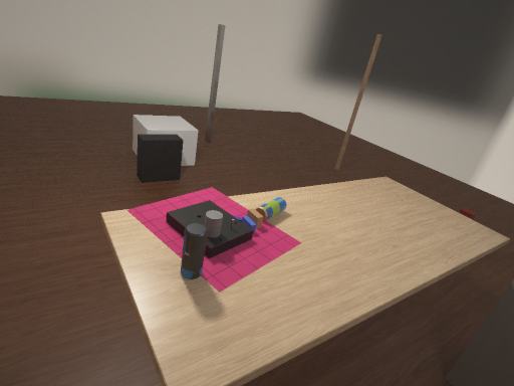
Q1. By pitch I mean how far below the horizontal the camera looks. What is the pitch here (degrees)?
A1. 25

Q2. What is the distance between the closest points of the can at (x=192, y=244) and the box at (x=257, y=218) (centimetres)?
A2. 27.5

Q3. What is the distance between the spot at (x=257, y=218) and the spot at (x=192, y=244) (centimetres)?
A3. 33.3

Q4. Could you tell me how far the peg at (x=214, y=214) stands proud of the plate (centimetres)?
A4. 6.1

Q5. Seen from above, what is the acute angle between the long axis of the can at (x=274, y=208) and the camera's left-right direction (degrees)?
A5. 53

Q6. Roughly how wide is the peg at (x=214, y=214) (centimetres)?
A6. 4.8

